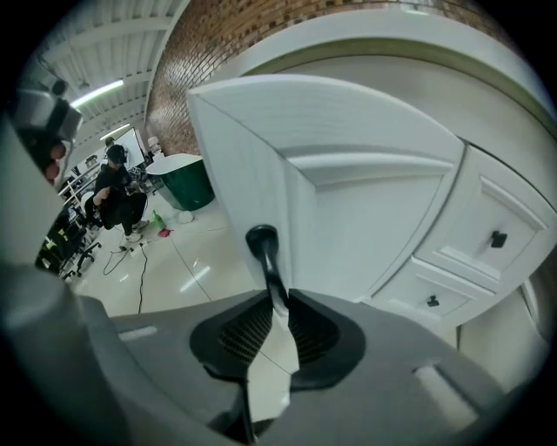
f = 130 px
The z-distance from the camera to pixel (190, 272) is 0.730m.
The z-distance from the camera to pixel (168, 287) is 0.642m.
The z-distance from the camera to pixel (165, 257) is 0.840m.
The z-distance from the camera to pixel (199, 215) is 1.269m.
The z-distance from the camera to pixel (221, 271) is 0.725m.
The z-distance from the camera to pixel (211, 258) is 0.809m.
